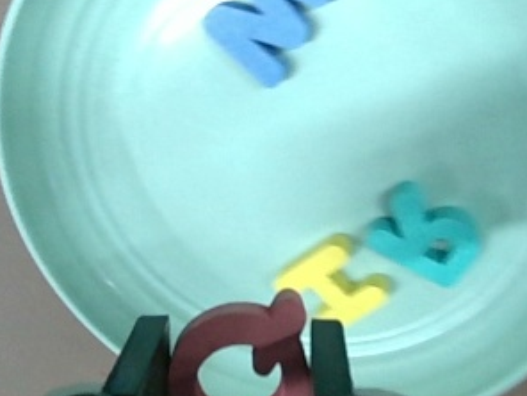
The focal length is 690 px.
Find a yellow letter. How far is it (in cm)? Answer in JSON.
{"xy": [333, 280], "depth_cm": 24.1}
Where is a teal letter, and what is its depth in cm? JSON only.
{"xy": [426, 234], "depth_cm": 22.7}
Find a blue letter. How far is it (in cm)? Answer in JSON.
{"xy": [269, 13], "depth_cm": 21.7}
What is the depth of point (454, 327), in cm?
23.7
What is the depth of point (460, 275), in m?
0.23
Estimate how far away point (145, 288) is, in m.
0.26
